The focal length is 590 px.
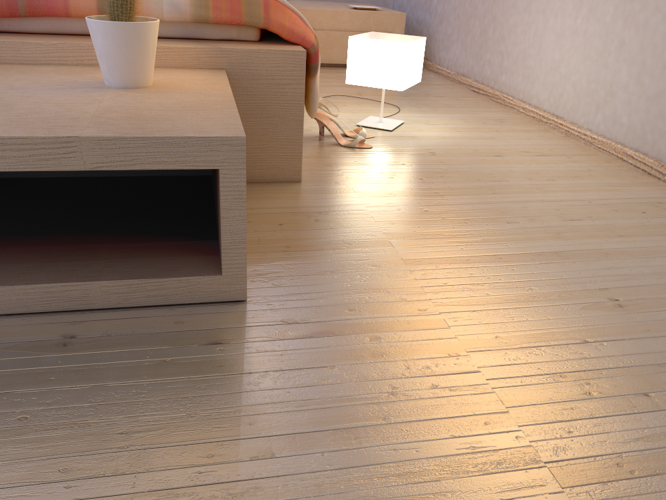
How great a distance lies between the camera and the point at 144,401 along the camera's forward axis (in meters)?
0.82

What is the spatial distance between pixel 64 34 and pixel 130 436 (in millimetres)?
1183

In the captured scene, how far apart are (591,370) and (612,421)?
119 millimetres

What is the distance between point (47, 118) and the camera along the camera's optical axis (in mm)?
969

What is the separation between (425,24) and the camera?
3.82 metres

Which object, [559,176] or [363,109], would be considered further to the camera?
[363,109]

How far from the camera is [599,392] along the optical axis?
895 mm

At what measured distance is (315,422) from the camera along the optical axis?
0.80 meters

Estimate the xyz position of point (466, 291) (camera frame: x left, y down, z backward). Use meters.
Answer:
(-0.26, 0.08, -1.16)

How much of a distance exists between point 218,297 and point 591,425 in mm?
633

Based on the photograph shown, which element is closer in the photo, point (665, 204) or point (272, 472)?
point (272, 472)

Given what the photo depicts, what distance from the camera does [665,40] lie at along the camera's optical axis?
6.18 feet

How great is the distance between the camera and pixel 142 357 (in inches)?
35.7

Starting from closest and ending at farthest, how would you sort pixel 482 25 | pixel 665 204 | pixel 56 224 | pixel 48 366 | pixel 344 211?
pixel 48 366, pixel 56 224, pixel 344 211, pixel 665 204, pixel 482 25

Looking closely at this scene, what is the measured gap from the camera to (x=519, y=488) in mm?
718

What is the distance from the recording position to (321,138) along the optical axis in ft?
6.87

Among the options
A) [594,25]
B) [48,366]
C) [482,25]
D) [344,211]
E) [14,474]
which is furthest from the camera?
[482,25]

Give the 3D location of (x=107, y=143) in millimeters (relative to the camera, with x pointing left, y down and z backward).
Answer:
(344, -163, -902)

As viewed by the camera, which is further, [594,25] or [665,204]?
[594,25]

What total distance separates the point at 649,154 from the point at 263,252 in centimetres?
144

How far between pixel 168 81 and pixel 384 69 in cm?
103

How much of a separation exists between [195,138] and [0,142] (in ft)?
0.92

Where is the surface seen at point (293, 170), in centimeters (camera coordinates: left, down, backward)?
(11, -22, -166)
